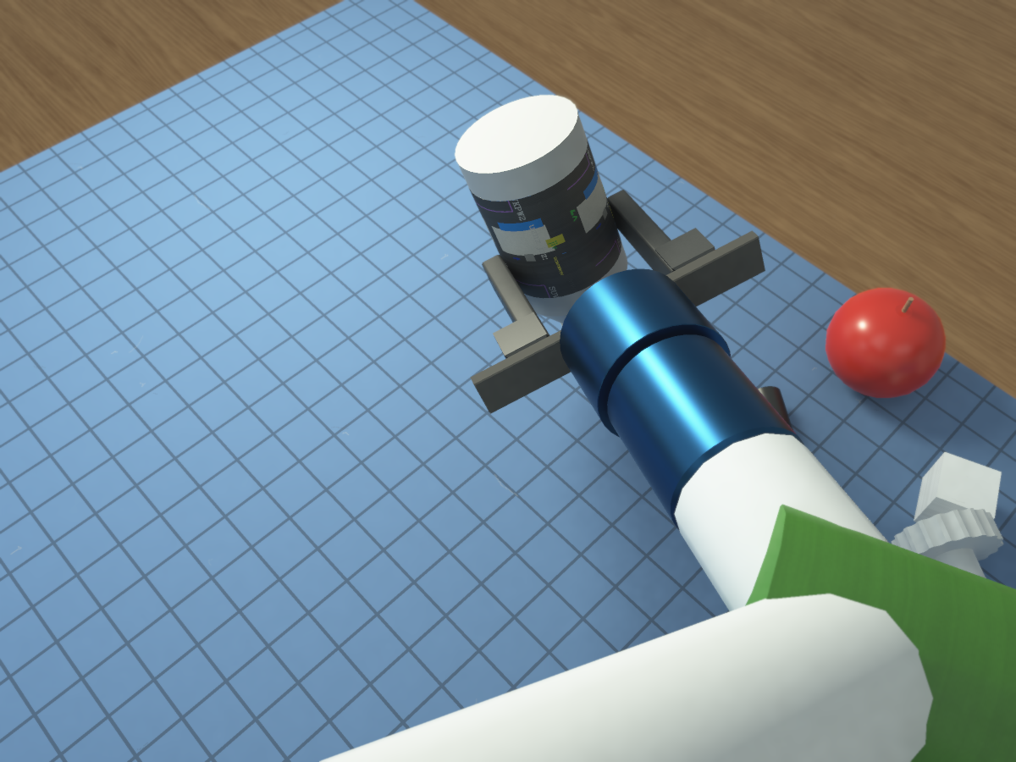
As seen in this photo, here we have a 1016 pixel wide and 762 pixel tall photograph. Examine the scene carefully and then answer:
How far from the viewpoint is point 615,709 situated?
0.522 ft

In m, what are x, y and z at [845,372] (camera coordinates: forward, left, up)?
(0.490, -0.186, 0.005)

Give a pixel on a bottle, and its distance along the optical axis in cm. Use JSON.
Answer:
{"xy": [542, 200], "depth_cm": 38.6}

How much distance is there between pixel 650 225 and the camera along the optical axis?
0.402 metres

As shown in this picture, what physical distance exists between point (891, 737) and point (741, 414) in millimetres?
116

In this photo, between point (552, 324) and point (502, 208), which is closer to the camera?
point (502, 208)

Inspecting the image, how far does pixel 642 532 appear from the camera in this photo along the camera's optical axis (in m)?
0.462

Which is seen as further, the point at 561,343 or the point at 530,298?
the point at 530,298

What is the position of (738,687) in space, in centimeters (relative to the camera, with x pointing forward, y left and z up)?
(17.7, -4.6, -6.1)

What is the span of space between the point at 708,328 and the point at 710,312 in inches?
8.55

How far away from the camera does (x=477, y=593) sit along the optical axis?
0.442 metres

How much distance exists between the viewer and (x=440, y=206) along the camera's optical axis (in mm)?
593

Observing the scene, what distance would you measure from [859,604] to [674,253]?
0.193 m

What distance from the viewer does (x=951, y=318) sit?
154.9 centimetres

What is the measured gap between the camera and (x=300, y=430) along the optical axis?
1.618 ft

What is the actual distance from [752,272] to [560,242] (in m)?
0.085

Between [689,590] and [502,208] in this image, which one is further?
[689,590]

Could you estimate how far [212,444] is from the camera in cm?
48.7
